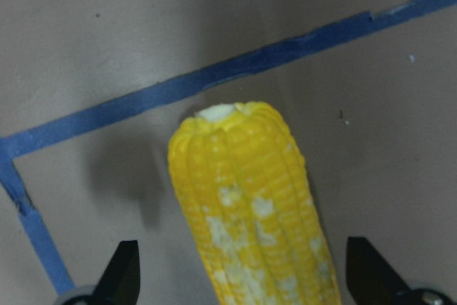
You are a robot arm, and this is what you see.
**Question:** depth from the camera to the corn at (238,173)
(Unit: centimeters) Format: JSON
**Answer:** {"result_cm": 11.7}

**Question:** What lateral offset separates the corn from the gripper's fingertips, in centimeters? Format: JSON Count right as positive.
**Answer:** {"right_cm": -0.4}

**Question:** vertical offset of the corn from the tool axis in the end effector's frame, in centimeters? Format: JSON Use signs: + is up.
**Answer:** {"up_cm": 4.5}

